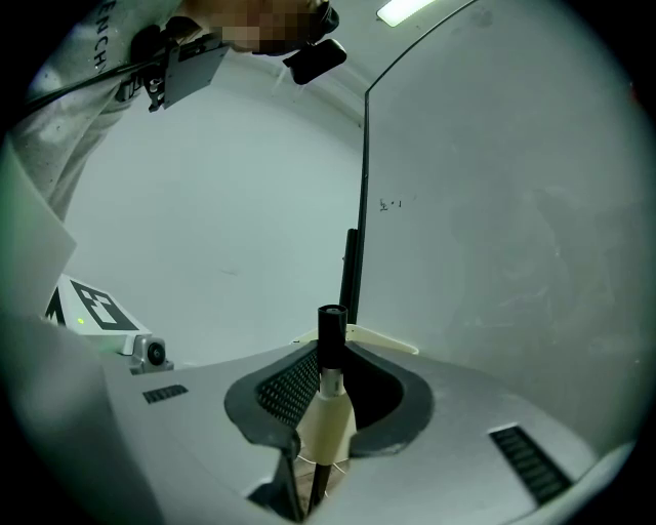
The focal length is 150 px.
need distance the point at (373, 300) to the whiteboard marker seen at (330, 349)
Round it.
Around 0.14 m, point to point.
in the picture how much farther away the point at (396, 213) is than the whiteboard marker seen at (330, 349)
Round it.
Roughly 0.12 m farther from the camera.
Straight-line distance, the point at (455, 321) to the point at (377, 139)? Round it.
About 0.38 m, straight-line.
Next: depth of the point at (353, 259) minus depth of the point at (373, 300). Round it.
Just about 0.06 m.
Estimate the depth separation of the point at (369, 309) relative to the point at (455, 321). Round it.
Roughly 0.10 m.
